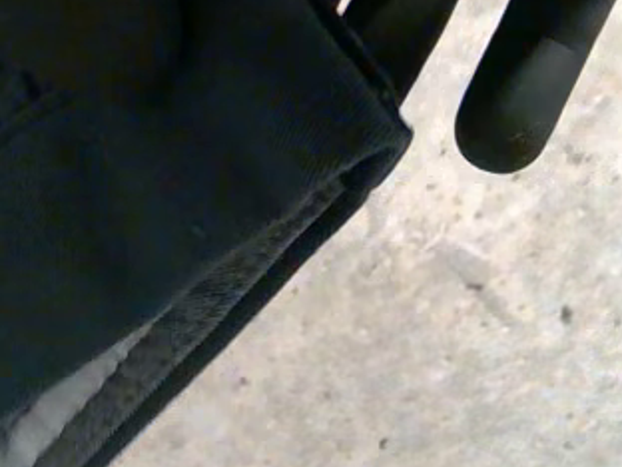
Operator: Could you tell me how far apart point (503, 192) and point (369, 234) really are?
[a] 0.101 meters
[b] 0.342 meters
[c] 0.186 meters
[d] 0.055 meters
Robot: [a]
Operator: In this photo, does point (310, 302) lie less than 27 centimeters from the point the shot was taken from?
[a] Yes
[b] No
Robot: [b]
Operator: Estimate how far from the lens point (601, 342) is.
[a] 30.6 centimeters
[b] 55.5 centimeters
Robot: [b]
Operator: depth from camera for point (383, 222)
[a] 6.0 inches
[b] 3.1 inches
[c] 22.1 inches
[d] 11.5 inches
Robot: [c]
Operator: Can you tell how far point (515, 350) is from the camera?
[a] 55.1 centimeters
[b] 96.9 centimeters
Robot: [a]
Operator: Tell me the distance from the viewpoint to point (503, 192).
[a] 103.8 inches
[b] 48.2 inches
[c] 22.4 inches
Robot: [c]
